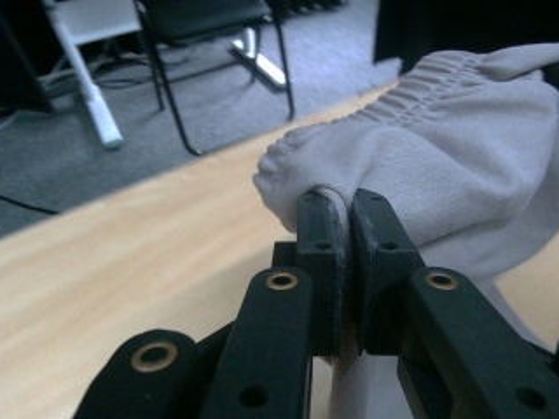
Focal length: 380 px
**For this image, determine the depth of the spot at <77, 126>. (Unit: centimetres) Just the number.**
160.5

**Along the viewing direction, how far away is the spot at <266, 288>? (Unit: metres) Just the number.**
0.070

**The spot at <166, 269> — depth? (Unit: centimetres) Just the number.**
33.4

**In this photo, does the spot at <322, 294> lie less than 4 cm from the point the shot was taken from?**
no

